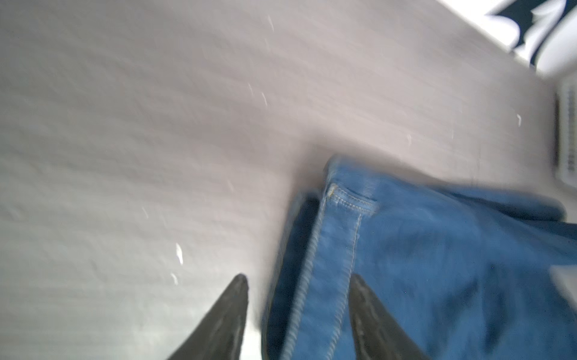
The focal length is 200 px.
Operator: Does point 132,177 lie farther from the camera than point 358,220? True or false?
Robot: false
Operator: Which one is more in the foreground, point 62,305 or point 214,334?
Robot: point 214,334
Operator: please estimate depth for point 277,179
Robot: 193 millimetres
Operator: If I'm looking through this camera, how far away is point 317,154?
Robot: 209 millimetres
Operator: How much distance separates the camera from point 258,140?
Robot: 189 millimetres
